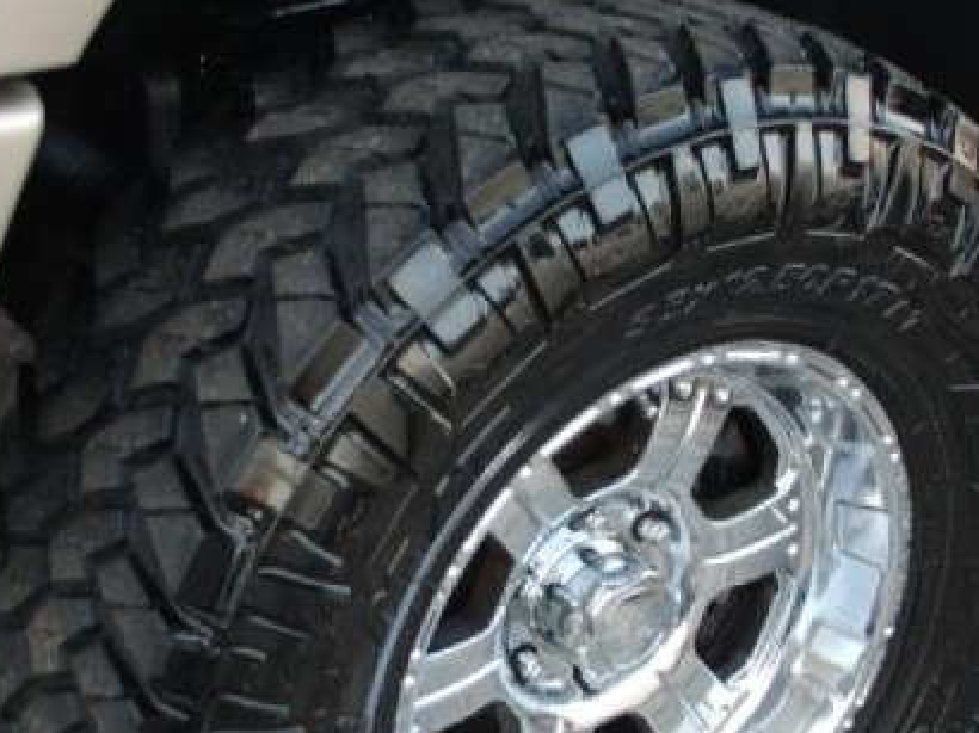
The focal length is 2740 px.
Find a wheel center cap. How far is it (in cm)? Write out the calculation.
Position in the image: (602, 612)
Endpoints: (543, 571), (655, 648)
Size in pixels = sqrt((655 - 543)**2 + (648 - 571)**2) = 136 px
True size ~ 10.4 cm
Distance from the camera = focal length * true size / size in pixels = 2740 * 10.4 / 136 = 209.5 cm
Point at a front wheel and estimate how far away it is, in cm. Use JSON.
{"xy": [531, 545], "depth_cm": 199.2}
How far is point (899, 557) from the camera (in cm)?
213.3
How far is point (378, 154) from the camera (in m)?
1.842
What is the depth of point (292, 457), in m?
1.781
